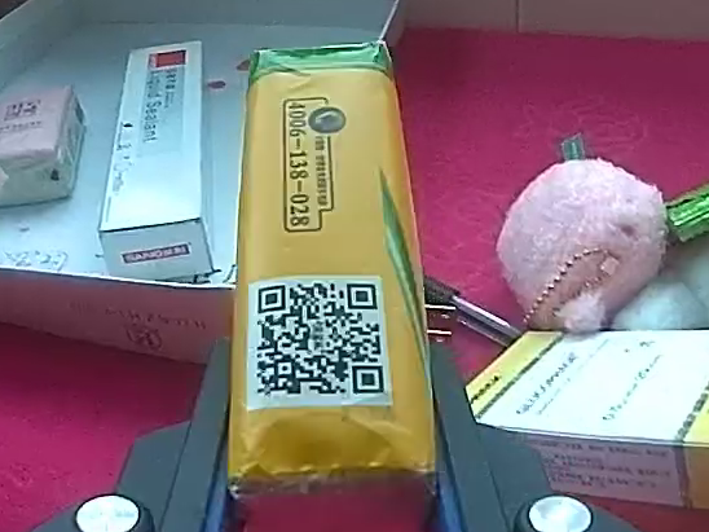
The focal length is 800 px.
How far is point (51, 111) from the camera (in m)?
0.40
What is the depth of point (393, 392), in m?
0.09
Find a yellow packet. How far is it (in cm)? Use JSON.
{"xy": [330, 317], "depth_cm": 9.8}
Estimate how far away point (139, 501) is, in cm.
7.9
